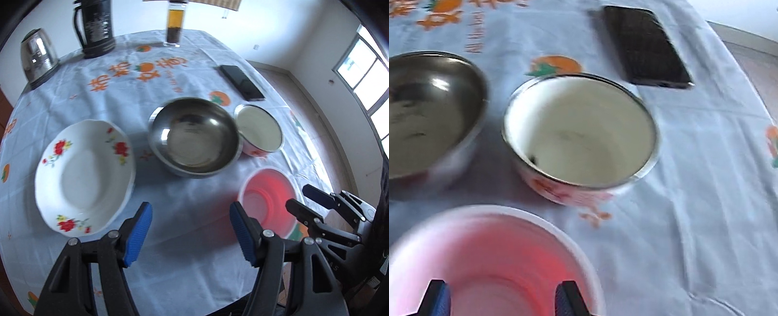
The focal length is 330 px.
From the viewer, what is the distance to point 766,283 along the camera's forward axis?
226 millimetres

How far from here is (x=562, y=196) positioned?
211 millimetres

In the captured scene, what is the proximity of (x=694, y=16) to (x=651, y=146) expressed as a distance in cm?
35.8

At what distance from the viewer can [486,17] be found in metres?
0.391

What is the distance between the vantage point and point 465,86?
229 millimetres

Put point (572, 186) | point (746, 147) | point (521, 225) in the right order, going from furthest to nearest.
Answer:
point (746, 147) > point (572, 186) > point (521, 225)

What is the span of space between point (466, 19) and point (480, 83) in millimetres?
220

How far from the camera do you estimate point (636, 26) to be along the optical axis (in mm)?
404

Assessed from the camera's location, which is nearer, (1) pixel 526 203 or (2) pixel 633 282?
(2) pixel 633 282

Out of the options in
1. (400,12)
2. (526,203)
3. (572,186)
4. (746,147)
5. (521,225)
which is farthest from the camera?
(400,12)

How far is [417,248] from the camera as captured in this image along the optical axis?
155 mm

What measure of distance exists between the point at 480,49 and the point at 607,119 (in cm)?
17.7

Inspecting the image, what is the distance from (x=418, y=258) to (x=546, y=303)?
0.080 meters

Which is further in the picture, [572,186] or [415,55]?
[415,55]

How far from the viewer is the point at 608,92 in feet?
0.843

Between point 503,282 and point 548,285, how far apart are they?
0.030m

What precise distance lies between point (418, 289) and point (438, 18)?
364mm

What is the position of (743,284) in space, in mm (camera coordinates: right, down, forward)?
(129, 89, 222)

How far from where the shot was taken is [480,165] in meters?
0.247

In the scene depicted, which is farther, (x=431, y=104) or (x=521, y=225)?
(x=431, y=104)

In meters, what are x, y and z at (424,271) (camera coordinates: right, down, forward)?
(-0.086, 0.062, 0.158)

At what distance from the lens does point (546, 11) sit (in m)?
0.412

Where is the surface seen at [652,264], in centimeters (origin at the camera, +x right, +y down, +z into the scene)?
(5.1, 7.2, 22.1)
